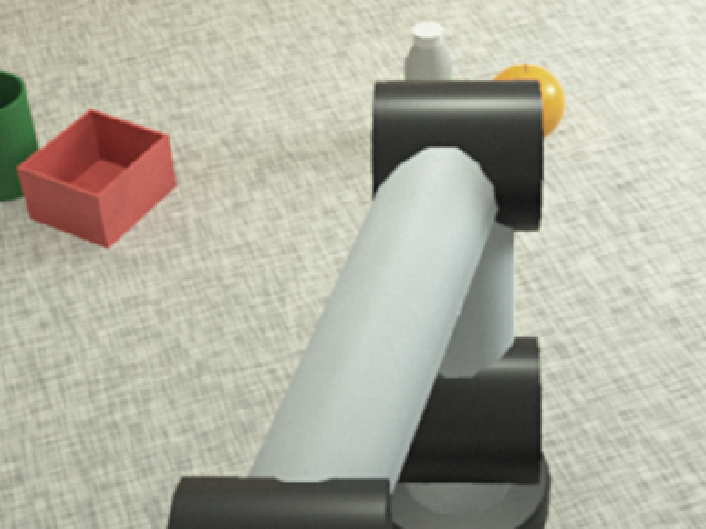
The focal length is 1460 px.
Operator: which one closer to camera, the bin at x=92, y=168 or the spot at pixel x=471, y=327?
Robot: The spot at pixel x=471, y=327 is nearer the lens.
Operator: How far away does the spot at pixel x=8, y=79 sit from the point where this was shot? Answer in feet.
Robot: Around 4.7 feet.
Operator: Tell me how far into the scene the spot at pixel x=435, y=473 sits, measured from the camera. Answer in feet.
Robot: Estimated at 3.4 feet.
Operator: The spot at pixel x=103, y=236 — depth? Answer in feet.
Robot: Close to 4.5 feet.
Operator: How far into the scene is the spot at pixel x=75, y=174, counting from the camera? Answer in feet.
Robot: Depth: 4.8 feet.
